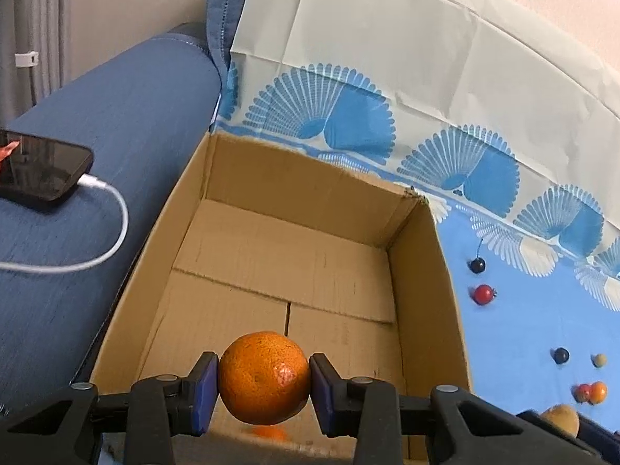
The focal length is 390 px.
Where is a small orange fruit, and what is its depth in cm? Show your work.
Position in the image: (263, 370)
Edge pixels: (264, 331), (264, 424)
Size in the image = 424 − 331 = 93 px
Physical size ≈ 3.4 cm
Distance from the camera = focal length × physical size / size in the image = 390 × 3.4 / 93 = 14.3 cm
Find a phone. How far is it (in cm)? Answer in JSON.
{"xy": [34, 172], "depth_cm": 26.5}
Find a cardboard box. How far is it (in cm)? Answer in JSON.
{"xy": [272, 238], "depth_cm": 48.5}
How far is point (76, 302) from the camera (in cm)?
27.2
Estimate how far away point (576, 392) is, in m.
0.445
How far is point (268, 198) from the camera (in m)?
0.492
